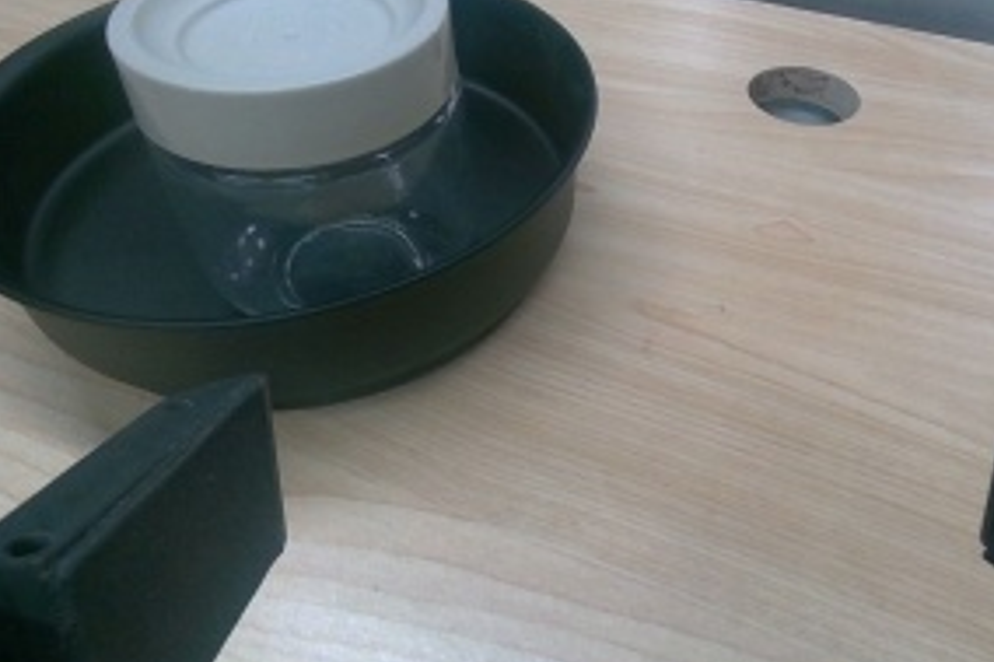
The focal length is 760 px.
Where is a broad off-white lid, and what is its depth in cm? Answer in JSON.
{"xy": [281, 43], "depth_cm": 18.3}
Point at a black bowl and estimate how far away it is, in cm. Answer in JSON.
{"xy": [43, 201], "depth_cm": 26.3}
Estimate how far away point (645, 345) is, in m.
0.244
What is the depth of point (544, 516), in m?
0.204
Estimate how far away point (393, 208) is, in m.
0.189
